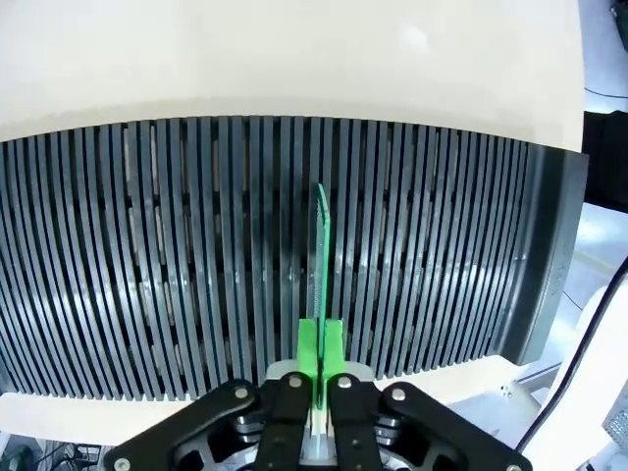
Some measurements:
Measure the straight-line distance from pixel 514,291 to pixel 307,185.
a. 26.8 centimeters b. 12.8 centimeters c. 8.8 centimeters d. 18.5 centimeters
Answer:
d
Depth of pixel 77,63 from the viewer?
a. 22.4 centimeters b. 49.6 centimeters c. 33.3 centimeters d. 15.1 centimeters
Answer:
d
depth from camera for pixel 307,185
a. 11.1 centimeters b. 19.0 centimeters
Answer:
b
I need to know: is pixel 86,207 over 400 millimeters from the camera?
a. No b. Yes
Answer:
a
